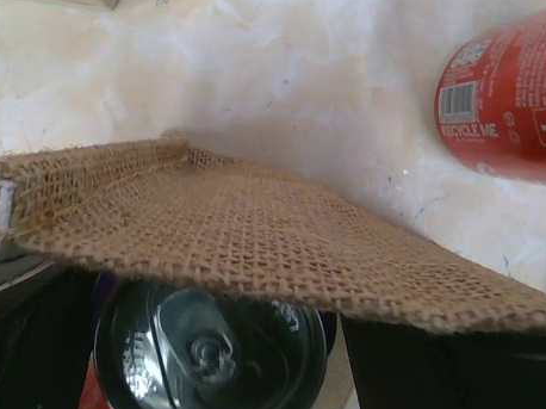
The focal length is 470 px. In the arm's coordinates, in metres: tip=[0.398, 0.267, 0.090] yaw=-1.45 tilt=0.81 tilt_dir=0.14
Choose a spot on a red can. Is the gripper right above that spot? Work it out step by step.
Red can: pixel (526, 92)
Going straight down, the gripper lands at: (221, 254)
Gap right in the image ≈ 0.092 m
Gap up in the image ≈ 0.051 m
Image right, in the arm's axes = (cos(yaw), sin(yaw)) = (cos(-1.45), sin(-1.45)) = (0.121, -0.993)
Image up, in the arm's axes = (-sin(yaw), cos(yaw)) = (0.993, 0.121)
Move = gap right × image right + gap up × image up = 0.092 × (0.121, -0.993) + 0.051 × (0.993, 0.121) = (0.062, -0.085) m
New position = tip + move = (0.398, 0.267) + (0.062, -0.085) = (0.460, 0.182) m
Distance to move = √(0.062² + (-0.085)²) = 0.105 m
Lined up (within 0.02 m)? 0.105 ≥ 0.02, so no
